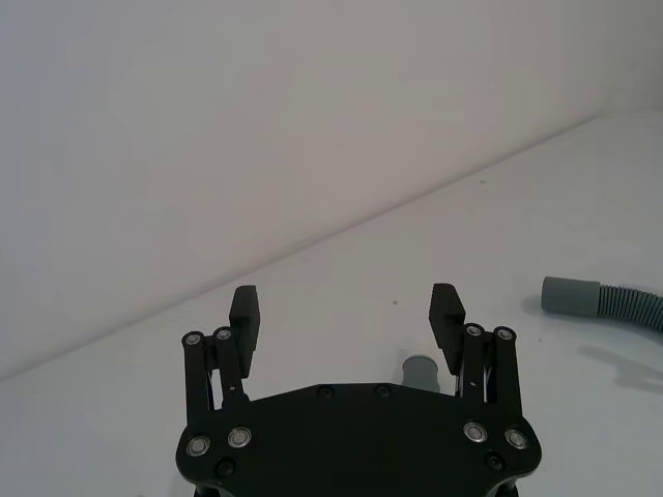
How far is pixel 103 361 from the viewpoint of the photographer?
1.303 ft

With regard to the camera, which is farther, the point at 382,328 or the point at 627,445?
the point at 382,328

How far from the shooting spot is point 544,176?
49.3 cm

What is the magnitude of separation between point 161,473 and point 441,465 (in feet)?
0.838

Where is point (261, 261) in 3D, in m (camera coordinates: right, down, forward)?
(-0.082, 0.013, 0.484)

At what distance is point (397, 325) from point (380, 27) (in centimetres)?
32.1

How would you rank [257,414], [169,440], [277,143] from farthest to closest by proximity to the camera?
[277,143] > [169,440] > [257,414]

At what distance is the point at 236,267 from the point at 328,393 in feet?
1.182

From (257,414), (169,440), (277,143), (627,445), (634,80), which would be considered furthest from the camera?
(634,80)

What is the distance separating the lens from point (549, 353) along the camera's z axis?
0.279 m

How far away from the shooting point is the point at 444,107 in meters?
0.519

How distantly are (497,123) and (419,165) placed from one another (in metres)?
0.138

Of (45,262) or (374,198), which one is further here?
(374,198)

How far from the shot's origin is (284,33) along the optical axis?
0.398m

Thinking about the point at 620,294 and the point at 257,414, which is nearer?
the point at 257,414

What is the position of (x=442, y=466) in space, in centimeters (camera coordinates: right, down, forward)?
(2.9, 5.5, 10.3)

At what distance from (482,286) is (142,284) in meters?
0.331

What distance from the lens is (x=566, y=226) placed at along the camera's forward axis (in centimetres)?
39.0

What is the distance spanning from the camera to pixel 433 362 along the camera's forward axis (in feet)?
0.962

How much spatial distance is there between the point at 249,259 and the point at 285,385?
0.615ft

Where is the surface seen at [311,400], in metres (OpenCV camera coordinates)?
(-0.006, 0.046, 0.123)

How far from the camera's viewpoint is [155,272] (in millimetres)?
418

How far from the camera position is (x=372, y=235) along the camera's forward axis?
1.622 ft
